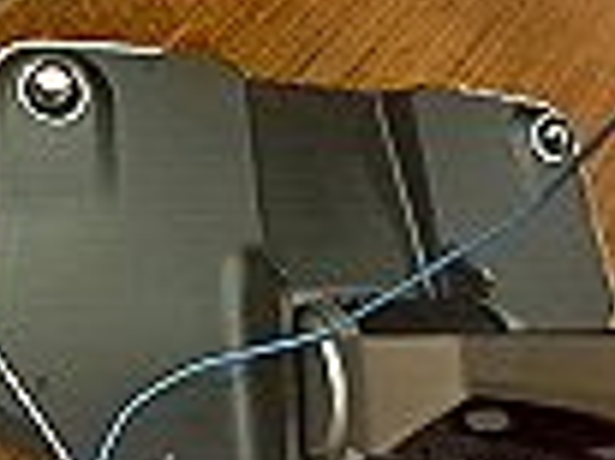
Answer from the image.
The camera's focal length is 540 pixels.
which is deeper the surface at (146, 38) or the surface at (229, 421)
surface at (146, 38)
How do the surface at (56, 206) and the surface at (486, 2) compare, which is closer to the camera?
surface at (56, 206)
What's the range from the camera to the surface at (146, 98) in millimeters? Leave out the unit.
462
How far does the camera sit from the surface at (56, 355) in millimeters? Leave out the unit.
373
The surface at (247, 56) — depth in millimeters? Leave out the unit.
852
